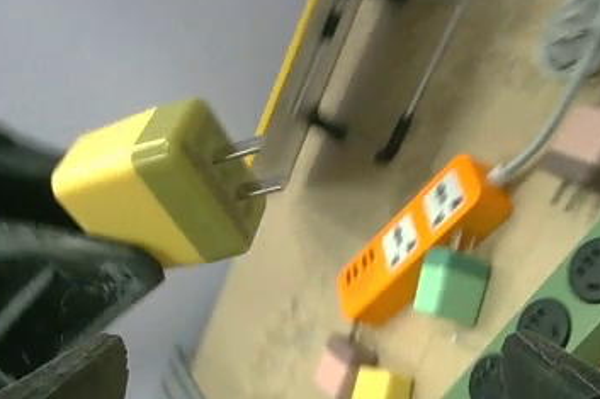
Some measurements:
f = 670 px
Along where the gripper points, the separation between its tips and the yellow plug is 0.041 m.
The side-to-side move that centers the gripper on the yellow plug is 0.039 m left.
